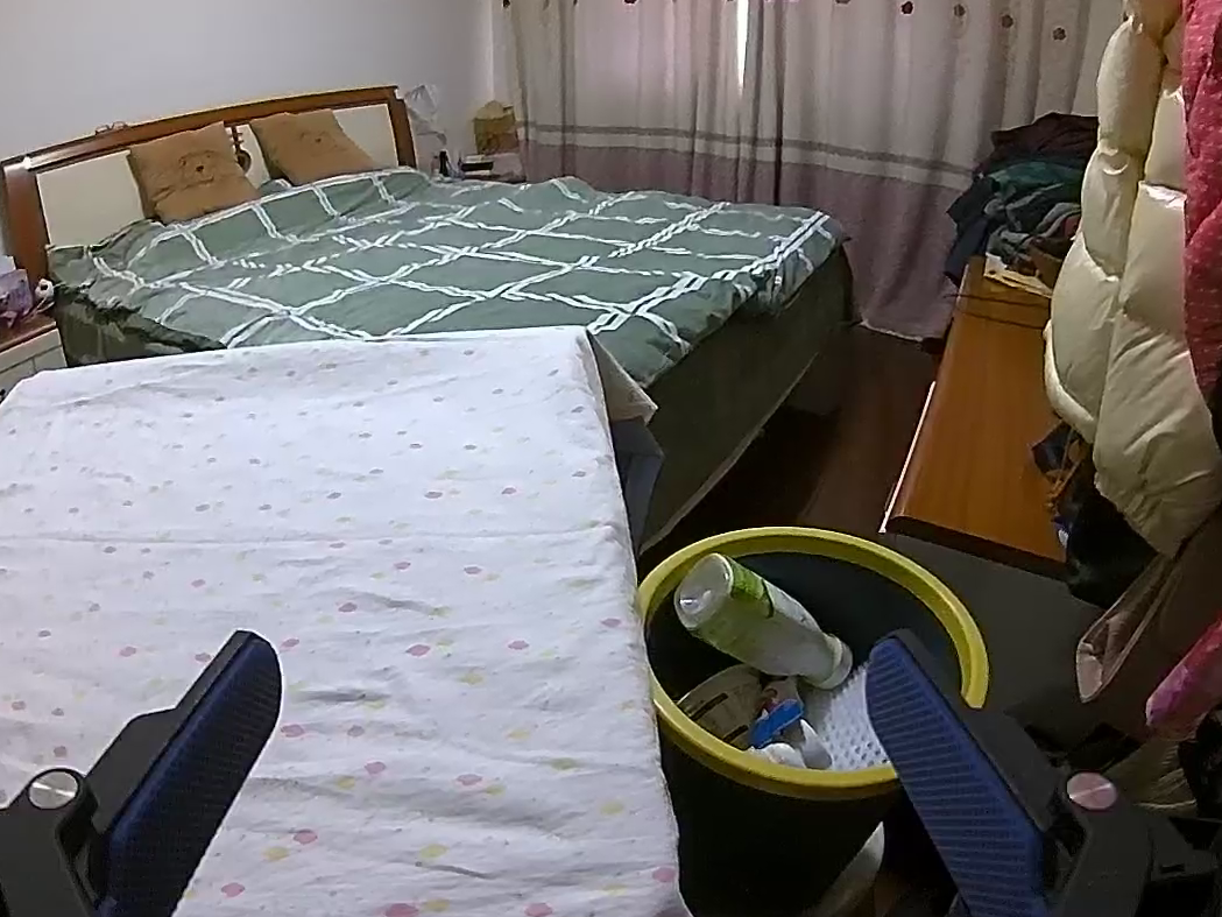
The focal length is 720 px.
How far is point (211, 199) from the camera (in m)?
2.241
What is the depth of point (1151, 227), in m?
0.321
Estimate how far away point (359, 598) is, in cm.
37.8
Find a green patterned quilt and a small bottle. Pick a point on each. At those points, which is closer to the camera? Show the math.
Green patterned quilt: at (374, 254), depth: about 185.5 cm
Small bottle: at (729, 606), depth: about 43.4 cm
Comparison: 43.4 < 185.5
Closer: small bottle
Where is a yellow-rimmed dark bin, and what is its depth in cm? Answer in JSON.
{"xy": [768, 838], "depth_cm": 36.6}
